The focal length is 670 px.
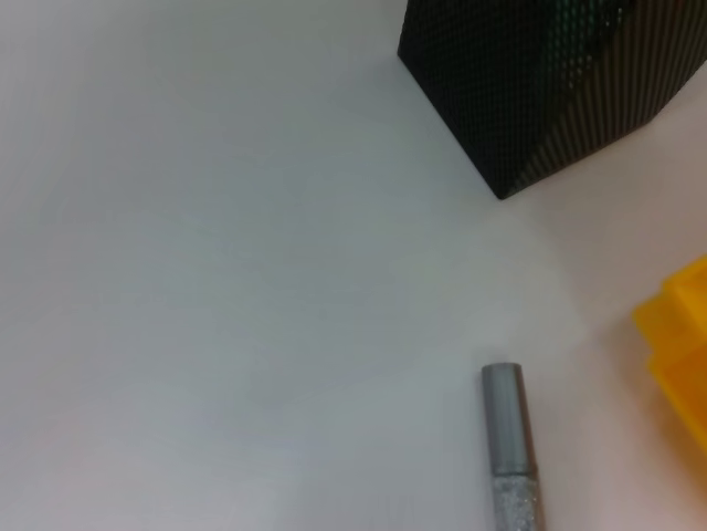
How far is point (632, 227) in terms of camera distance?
238 millimetres

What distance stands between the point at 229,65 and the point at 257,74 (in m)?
0.01

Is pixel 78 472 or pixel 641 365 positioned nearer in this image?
pixel 78 472

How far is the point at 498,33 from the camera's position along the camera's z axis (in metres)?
0.19

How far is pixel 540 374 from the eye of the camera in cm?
21.7

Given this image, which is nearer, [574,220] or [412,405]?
[412,405]

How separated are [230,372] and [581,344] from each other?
0.12m

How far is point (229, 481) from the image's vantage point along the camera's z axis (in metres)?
0.20

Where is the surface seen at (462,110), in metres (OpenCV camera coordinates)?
(0.035, -0.053, 0.229)

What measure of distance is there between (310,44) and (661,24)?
131 millimetres

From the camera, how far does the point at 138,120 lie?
23.7cm

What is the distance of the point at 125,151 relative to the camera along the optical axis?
23.3 cm

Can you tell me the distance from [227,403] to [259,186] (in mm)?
75

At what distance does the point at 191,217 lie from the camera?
8.90 inches

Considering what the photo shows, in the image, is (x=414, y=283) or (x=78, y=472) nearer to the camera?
(x=78, y=472)

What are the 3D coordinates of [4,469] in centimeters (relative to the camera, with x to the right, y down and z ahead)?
(-10.3, 5.8, 19.5)

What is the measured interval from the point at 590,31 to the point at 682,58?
0.188ft

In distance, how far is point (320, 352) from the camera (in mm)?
214

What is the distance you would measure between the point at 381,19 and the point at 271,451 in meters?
0.17

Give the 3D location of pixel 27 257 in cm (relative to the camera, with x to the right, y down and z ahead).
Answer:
(-10.7, -0.3, 21.7)

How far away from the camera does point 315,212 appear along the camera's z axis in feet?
0.76
